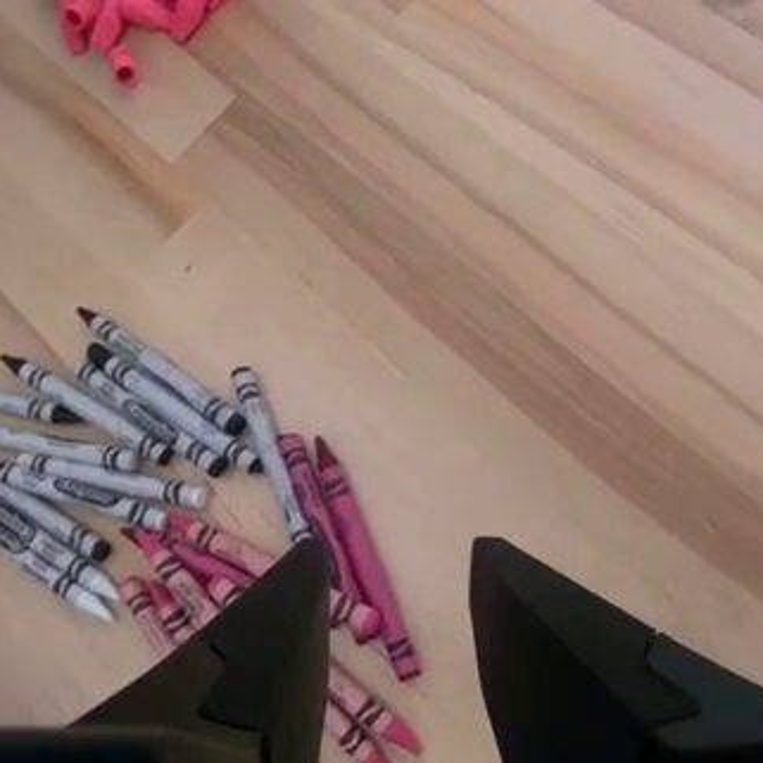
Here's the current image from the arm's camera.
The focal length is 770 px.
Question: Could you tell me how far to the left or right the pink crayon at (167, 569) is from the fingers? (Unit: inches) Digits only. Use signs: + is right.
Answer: -2.8

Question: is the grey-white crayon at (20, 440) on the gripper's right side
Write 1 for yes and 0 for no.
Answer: 0

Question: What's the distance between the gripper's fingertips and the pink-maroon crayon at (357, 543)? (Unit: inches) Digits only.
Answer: 6.6

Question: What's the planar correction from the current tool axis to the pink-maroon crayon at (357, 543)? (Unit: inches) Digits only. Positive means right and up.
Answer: (-0.1, -3.0)

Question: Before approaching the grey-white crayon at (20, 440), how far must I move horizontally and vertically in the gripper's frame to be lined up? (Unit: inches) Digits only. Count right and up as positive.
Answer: (-5.5, -2.3)

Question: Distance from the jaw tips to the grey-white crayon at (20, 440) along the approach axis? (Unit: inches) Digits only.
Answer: 7.8

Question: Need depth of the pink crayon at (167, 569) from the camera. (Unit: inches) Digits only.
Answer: 11.0

